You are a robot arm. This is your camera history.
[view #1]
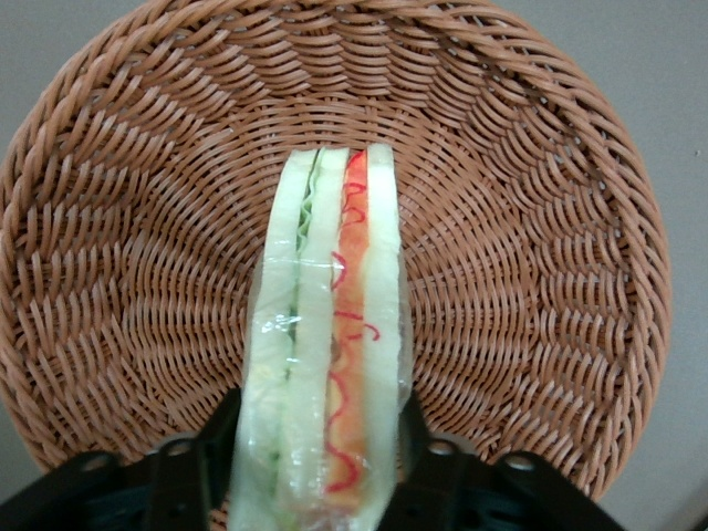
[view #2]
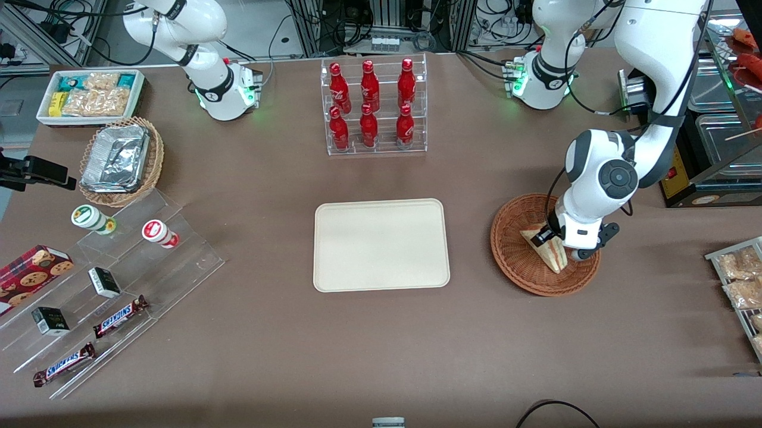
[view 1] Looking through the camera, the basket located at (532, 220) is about 21 cm away.
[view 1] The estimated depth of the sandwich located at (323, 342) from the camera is 13 cm.
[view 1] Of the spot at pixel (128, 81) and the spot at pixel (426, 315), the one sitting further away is the spot at pixel (426, 315).
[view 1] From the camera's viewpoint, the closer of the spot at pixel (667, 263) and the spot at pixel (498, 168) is the spot at pixel (667, 263).
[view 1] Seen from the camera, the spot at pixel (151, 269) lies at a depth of 22 cm.
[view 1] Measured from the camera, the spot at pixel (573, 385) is 20 cm away.
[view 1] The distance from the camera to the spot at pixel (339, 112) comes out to 20 cm.
